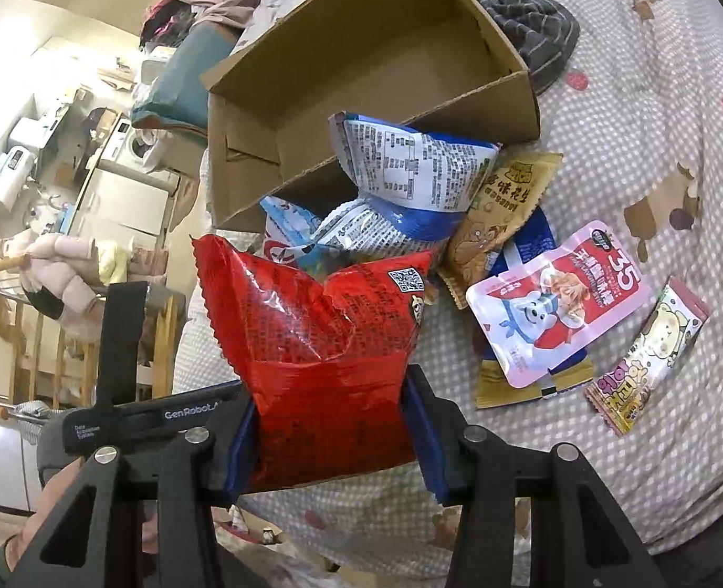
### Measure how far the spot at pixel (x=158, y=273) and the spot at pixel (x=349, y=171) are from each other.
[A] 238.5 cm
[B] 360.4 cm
A

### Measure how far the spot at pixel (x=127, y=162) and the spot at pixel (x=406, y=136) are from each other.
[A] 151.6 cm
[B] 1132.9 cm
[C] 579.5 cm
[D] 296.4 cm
D

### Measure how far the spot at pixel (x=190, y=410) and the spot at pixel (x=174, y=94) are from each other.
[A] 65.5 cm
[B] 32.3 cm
A

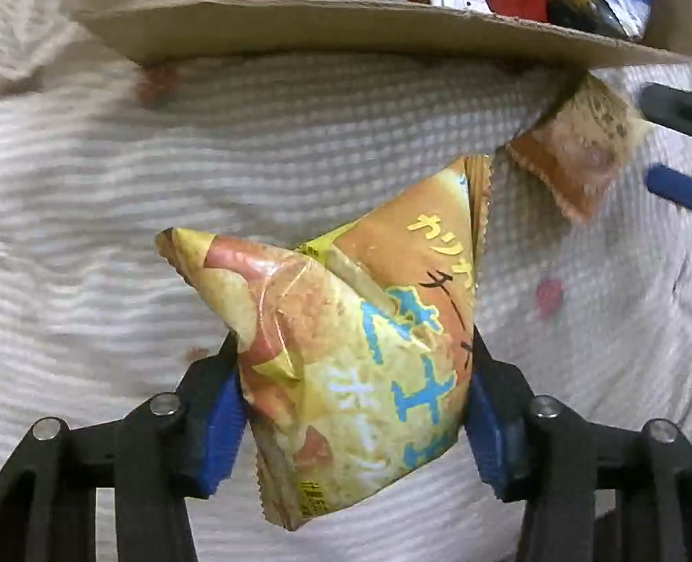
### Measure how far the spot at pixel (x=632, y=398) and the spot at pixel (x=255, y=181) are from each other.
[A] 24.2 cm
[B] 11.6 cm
A

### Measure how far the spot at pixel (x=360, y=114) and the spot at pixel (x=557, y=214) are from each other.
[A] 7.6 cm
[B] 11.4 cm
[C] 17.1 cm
B

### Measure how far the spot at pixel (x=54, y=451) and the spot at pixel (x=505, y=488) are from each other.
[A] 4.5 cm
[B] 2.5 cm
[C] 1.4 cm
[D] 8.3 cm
D

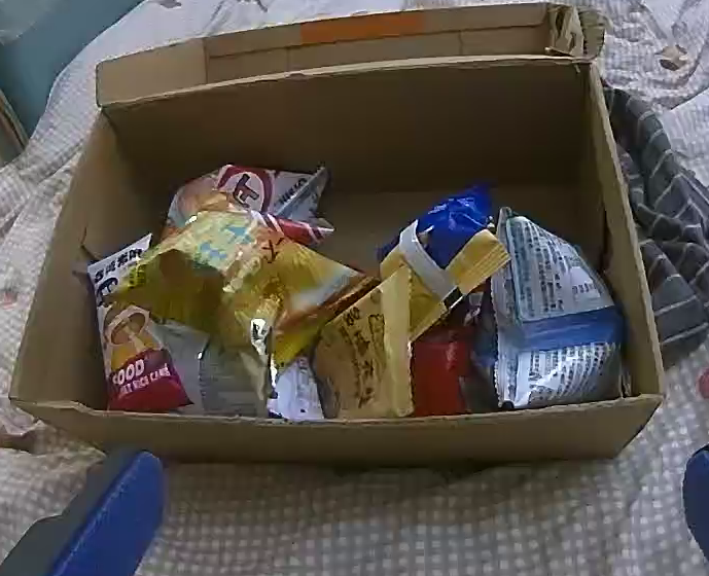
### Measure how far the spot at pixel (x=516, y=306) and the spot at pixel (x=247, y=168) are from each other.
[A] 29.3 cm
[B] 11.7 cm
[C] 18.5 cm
C

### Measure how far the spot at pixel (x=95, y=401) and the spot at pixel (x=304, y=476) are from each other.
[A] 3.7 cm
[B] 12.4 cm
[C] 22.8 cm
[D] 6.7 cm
B

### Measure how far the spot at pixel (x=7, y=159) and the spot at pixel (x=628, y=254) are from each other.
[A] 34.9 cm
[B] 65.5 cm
B

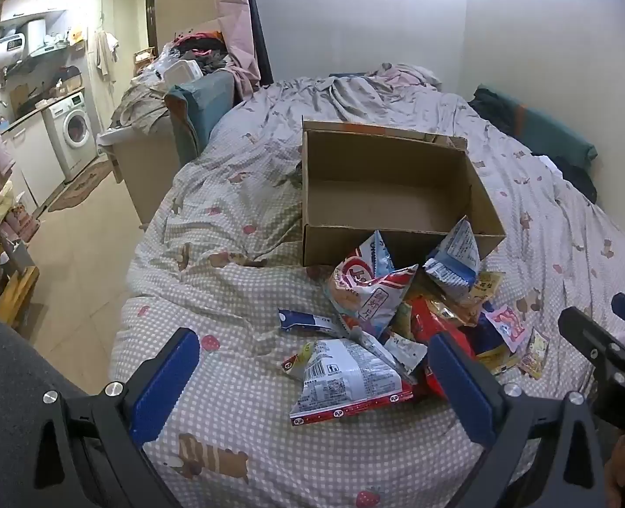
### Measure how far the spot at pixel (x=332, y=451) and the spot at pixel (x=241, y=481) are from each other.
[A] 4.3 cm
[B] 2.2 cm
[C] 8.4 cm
C

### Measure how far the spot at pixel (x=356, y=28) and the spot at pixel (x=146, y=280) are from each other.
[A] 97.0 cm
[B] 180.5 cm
B

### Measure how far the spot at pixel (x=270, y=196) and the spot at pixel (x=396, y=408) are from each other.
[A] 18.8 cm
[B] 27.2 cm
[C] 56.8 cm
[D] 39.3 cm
D

